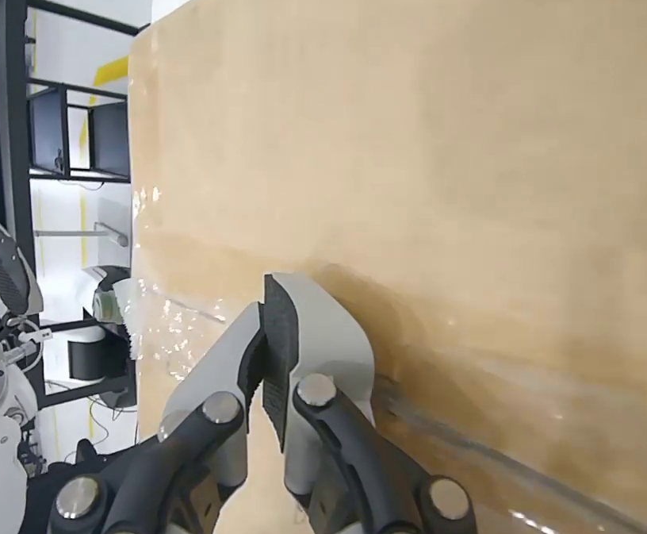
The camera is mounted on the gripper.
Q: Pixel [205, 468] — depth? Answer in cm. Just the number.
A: 7.5
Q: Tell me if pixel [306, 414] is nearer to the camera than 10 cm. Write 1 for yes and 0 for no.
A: 1
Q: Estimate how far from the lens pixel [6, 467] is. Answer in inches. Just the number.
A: 11.6
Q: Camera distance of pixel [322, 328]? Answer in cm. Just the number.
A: 9.4
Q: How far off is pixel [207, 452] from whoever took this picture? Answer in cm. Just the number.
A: 7.5
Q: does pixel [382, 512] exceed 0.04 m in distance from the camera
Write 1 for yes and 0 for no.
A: 1
